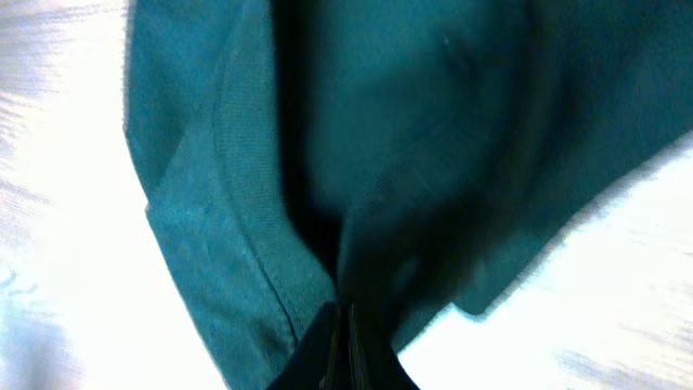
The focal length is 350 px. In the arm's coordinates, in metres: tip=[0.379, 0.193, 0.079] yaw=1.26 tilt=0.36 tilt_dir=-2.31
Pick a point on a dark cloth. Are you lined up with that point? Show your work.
Dark cloth: at (376, 141)
Where the gripper would land: (397, 224)
Error right in the picture ≈ -0.014 m
Error up in the picture ≈ 0.037 m
Picture right, in the arm's axes = (cos(yaw), sin(yaw)) = (cos(1.26), sin(1.26)) = (0.306, 0.952)
Picture up, in the arm's axes = (-sin(yaw), cos(yaw)) = (-0.952, 0.306)
Move = error right · picture right + error up · picture up = -0.014 · (0.306, 0.952) + 0.037 · (-0.952, 0.306) = (-0.040, -0.002) m
Goal = tip + move = (0.379, 0.193) + (-0.040, -0.002) = (0.339, 0.191) m
Distance to move = √((-0.040)² + (-0.002)²) = 0.040 m
Lined up (within 0.02 m)? 0.040 ≥ 0.02, so no
